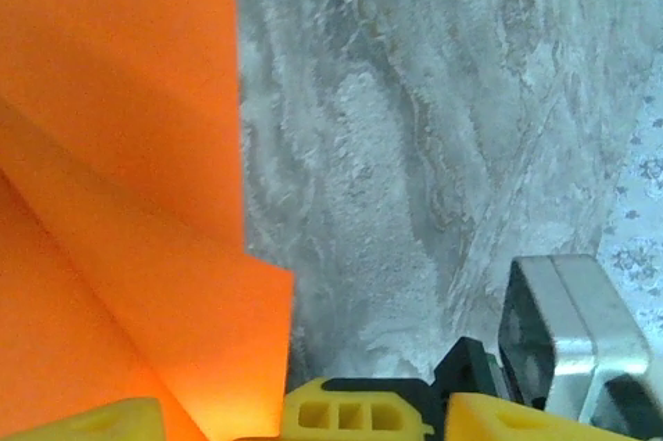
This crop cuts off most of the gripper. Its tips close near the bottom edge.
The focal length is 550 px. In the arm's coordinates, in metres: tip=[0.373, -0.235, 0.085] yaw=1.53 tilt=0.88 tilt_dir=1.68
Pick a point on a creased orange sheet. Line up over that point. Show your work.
Creased orange sheet: pixel (46, 265)
Where the gripper would land: (108, 315)
Gap right in the picture ≈ -0.012 m
Gap up in the picture ≈ 0.017 m
Picture right, in the arm's axes = (cos(yaw), sin(yaw)) = (cos(1.53), sin(1.53)) = (0.041, 0.999)
Picture up, in the arm's axes = (-sin(yaw), cos(yaw)) = (-0.999, 0.041)
Move = gap right · picture right + gap up · picture up = -0.012 · (0.041, 0.999) + 0.017 · (-0.999, 0.041) = (-0.017, -0.011) m
Target = tip + move = (0.373, -0.235) + (-0.017, -0.011) = (0.356, -0.246) m
Distance to move = √((-0.017)² + (-0.011)²) = 0.02025 m
Lined up before the move (within 0.02 m)? 0.02025 ≥ 0.02, so no
